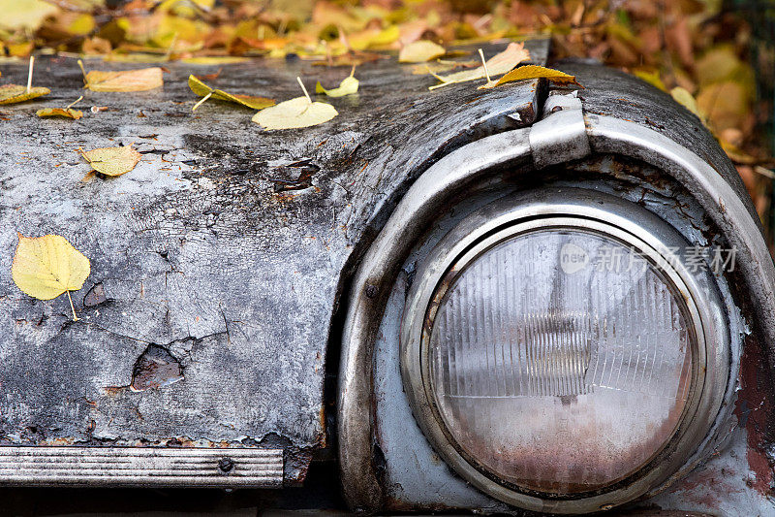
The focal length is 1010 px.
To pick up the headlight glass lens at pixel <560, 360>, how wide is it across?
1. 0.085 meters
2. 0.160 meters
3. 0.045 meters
2
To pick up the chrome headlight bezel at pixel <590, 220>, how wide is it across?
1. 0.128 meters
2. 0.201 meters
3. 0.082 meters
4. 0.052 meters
2
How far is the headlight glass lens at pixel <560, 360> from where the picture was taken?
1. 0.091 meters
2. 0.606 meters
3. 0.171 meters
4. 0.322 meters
2
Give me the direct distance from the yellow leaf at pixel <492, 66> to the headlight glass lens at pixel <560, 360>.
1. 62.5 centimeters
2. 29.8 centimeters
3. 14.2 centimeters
2
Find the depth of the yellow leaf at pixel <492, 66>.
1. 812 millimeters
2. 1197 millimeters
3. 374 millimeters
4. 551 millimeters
1
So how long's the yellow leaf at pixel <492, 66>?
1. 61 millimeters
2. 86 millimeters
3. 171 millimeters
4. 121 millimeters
2
